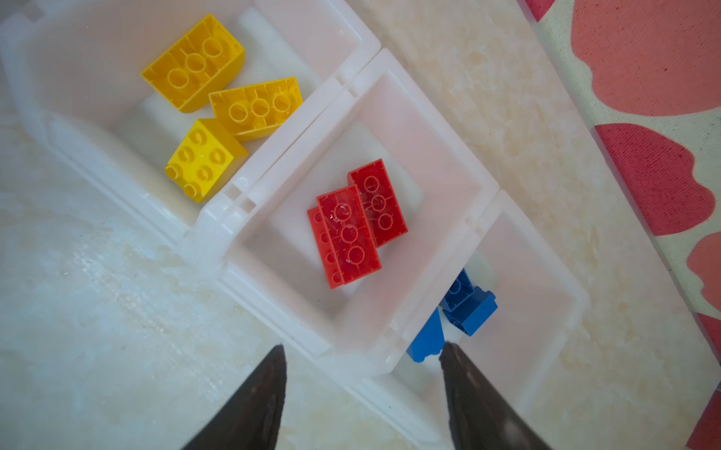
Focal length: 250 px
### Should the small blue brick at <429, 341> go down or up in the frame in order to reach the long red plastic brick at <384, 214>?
up

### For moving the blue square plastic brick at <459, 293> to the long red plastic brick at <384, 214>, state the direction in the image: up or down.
up

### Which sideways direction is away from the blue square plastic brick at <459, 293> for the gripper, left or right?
left

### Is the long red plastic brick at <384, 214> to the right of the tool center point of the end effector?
Yes.

